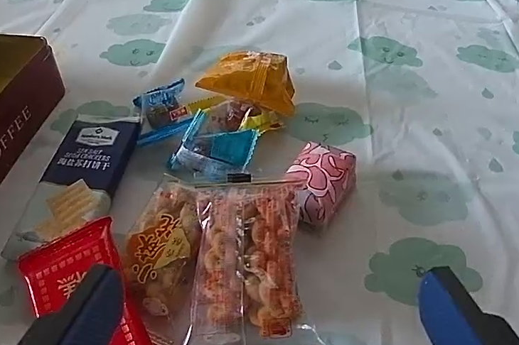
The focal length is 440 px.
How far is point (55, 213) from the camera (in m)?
0.23
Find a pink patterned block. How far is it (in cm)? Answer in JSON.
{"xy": [326, 171], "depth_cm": 24.5}
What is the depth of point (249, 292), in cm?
17.4
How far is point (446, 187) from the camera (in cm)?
26.8
